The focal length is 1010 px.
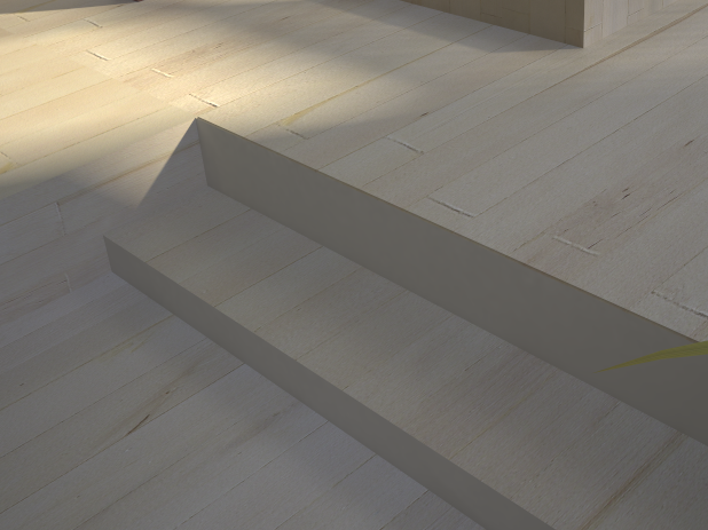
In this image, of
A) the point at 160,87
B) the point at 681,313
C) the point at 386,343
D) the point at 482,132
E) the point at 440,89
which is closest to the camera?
the point at 681,313

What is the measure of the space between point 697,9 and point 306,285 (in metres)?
1.31

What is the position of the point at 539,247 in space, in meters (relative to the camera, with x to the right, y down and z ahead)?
(0.30, -0.03, 1.67)

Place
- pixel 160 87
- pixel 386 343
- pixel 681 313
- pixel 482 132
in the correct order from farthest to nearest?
pixel 160 87 > pixel 482 132 > pixel 386 343 > pixel 681 313

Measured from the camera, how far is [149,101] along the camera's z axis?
7.59 feet

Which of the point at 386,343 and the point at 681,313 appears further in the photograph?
the point at 386,343

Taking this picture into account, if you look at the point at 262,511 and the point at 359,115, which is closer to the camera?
the point at 262,511

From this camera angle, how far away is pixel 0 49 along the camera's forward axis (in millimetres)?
2689

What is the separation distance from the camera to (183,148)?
7.30ft

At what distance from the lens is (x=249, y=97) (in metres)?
2.28

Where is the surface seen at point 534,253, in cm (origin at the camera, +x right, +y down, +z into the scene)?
(29, -2, 165)

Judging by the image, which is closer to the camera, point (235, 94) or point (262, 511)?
point (262, 511)

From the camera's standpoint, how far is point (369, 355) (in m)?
1.75

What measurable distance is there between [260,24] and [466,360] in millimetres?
1337

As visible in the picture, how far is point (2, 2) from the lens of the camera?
9.97 feet

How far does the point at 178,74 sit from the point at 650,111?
3.65ft

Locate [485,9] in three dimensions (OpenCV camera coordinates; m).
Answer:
(0.33, -0.65, 2.54)

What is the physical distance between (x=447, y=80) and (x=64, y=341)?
3.25 feet

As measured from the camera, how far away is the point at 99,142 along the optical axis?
215 centimetres

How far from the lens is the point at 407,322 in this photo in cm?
182

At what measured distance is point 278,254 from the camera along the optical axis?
2039 millimetres

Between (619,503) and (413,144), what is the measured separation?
0.86 metres

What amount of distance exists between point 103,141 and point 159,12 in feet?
2.71
